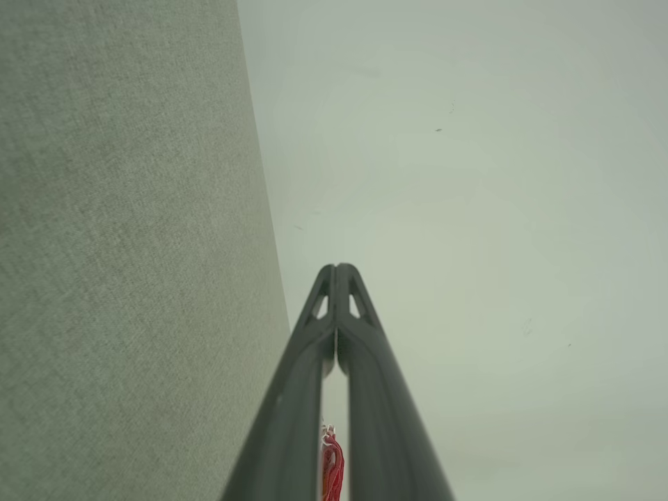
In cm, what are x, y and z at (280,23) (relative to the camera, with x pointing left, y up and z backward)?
(7.5, 31.8, -47.2)

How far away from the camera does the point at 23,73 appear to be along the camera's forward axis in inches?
5.14

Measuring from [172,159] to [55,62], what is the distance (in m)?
0.096

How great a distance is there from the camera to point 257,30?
18.77 inches

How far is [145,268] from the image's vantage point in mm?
207

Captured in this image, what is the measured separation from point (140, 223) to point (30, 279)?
0.253 feet

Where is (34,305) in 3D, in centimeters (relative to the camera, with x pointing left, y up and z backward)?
(12.7, -2.3, -13.4)

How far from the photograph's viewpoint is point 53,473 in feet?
0.451

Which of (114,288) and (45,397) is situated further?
(114,288)

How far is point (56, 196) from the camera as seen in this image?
0.146m

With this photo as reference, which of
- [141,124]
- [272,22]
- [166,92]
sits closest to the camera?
[141,124]

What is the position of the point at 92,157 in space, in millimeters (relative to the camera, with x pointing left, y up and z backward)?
(123, 48, -168)

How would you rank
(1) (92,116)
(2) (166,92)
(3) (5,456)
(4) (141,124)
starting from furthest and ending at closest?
(2) (166,92) > (4) (141,124) > (1) (92,116) > (3) (5,456)

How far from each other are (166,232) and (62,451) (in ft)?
0.443

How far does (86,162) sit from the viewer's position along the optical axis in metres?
0.163

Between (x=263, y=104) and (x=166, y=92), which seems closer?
(x=166, y=92)

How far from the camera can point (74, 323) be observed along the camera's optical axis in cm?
15.4

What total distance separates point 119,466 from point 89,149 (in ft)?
0.571

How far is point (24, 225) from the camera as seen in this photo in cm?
13.2

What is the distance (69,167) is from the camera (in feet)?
0.503

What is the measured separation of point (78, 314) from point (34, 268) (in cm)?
3.1

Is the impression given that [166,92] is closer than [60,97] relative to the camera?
No

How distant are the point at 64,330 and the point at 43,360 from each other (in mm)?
15
